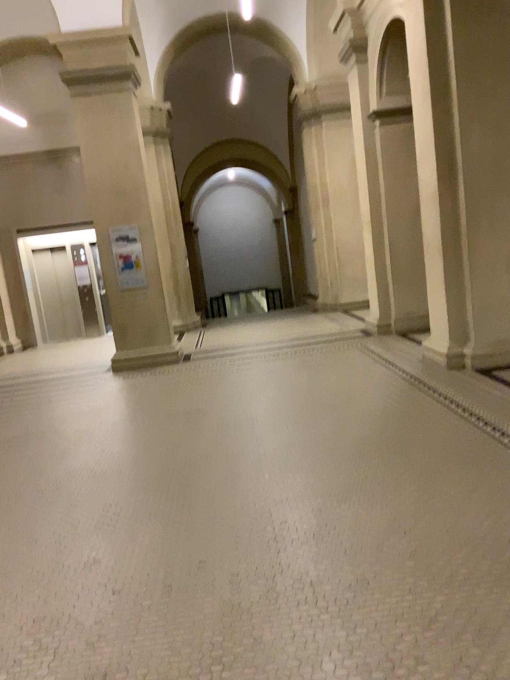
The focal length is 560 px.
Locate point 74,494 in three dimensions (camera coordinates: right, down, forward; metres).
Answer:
(-1.18, 1.06, 3.71)

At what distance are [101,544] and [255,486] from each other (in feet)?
3.18

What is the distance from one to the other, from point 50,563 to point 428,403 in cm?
300

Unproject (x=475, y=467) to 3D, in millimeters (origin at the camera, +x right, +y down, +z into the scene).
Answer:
(1304, 794, 3311)

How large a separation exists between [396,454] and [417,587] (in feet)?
4.54

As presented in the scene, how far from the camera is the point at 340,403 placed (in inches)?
190

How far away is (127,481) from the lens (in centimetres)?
381

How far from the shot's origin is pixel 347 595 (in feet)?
7.59

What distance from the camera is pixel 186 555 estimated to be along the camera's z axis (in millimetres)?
2779

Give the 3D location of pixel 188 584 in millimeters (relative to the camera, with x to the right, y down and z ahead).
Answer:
(-293, 1132, 2531)

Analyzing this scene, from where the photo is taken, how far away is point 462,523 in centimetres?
274

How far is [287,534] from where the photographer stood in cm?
286

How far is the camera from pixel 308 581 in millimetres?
2439

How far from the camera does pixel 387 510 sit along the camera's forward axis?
295 centimetres

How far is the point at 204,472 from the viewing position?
3.78 metres

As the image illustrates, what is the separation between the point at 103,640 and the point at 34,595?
571 millimetres
